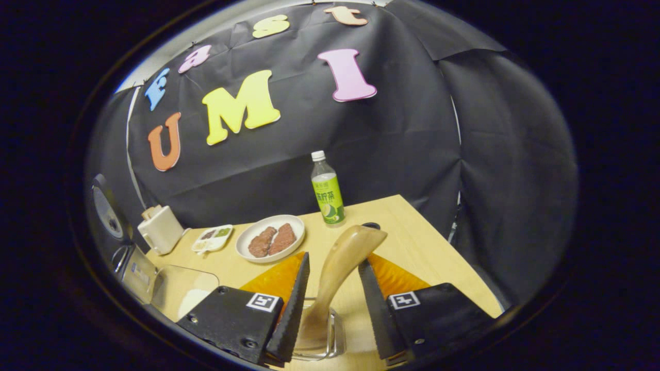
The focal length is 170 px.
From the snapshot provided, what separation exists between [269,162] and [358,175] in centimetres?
33.3

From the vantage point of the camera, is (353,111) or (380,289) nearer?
(380,289)

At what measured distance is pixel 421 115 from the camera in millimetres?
516

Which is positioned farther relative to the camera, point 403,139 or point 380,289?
point 403,139

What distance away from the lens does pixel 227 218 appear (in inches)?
24.60

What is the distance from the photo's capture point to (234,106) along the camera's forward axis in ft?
1.601

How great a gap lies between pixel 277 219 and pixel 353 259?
0.400 metres

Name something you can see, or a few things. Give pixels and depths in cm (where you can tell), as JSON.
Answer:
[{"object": "green-labelled bottle", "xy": [327, 189], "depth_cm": 36.7}, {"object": "clear chopstick holder", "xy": [322, 332]}, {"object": "wooden spoon", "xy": [337, 268], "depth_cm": 10.1}]

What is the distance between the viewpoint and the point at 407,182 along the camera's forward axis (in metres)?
0.628

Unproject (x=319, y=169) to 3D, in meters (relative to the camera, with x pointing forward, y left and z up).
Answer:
(0.365, 0.025, 0.050)

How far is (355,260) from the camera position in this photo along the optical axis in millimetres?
103

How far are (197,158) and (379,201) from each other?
0.749 meters

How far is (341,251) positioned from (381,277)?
0.035 m

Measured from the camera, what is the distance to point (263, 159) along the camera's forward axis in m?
0.562

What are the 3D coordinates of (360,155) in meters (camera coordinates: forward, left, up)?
(0.579, -0.106, 0.137)

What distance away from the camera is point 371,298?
0.078 meters

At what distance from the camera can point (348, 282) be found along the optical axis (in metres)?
0.233
